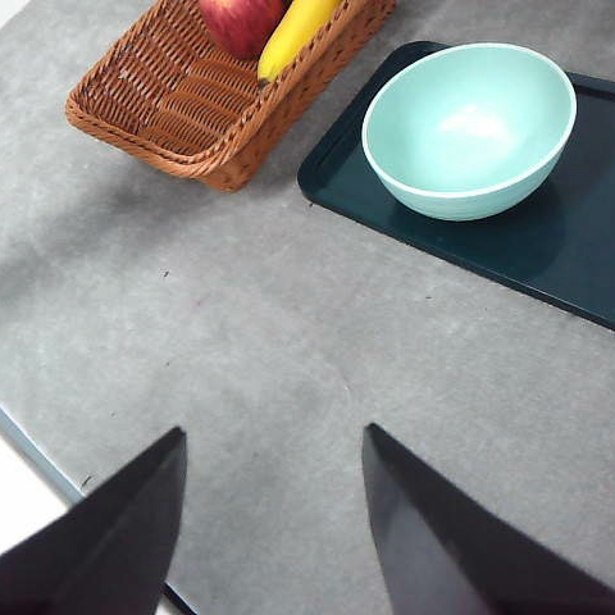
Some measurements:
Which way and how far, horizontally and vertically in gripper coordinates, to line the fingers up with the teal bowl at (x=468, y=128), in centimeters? right by 13.4 centimeters and up by 4.2 centimeters
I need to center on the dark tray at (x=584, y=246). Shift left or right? right
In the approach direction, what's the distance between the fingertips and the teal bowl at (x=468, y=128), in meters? 0.309 meters
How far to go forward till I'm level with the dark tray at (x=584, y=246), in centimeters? 22.3 centimeters
